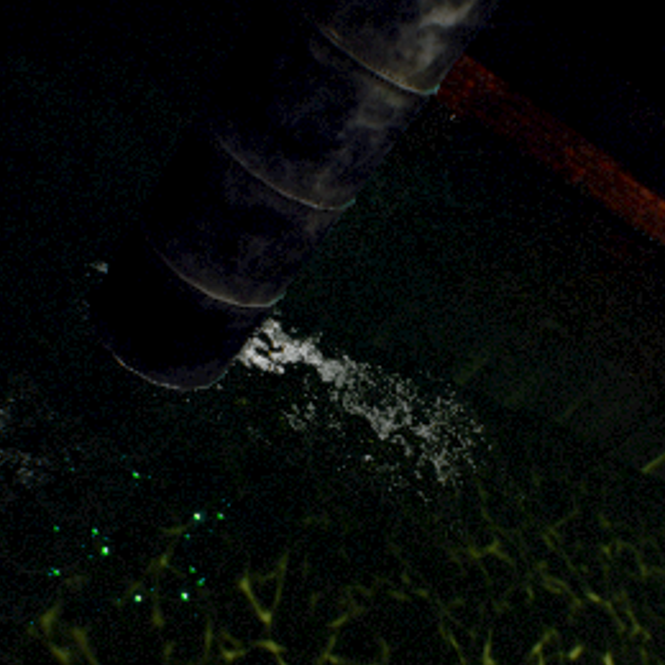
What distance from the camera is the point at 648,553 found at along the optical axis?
12.0m

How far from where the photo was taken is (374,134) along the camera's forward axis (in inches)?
106

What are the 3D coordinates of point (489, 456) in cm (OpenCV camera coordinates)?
(217, 173, 1106)

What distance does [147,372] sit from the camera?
3.26 m

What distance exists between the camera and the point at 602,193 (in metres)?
9.22

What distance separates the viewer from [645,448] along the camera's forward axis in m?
12.1

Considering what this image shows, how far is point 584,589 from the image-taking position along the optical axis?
10862 mm

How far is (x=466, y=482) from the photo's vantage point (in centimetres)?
1058

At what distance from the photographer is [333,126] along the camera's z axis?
2621 millimetres

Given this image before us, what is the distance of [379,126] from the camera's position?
8.78 ft
